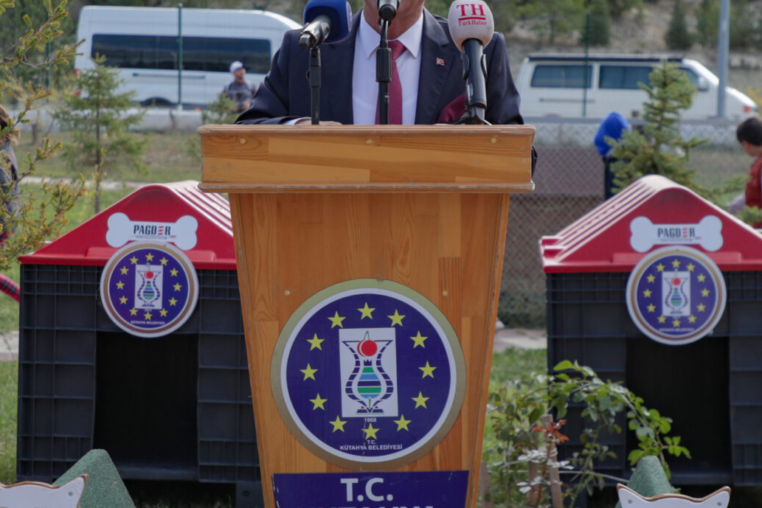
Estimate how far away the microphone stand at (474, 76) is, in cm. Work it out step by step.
Edge pixels: (474, 39), (474, 124)
Real span: about 19.9 cm
Apparent span = 124 - 39 = 85 px
Focal length: about 1400 px
Distance from the camera = focal length * real span / apparent span = 1400 * 19.9 / 85 = 327.8 cm
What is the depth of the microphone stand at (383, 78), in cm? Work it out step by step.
Edge pixels: (385, 20), (383, 124)
Real span: about 24.5 cm
Apparent span = sqrt((385 - 383)^2 + (124 - 20)^2) = 104 px
Distance from the camera = focal length * real span / apparent span = 1400 * 24.5 / 104 = 329.8 cm
